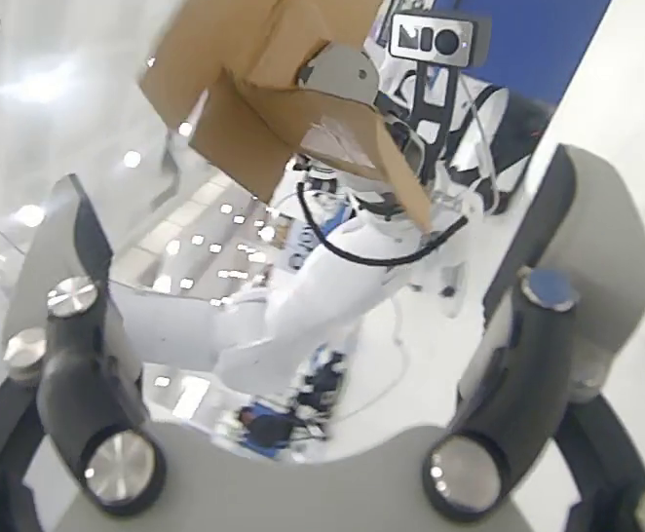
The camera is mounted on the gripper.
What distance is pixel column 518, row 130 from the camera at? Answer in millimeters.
2598 mm.
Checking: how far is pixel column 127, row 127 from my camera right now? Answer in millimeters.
5378 mm.
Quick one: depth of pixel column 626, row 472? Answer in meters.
0.084 m.
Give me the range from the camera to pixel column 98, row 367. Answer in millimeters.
77 mm.
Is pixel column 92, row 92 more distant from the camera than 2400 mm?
Yes.
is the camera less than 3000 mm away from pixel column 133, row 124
No.
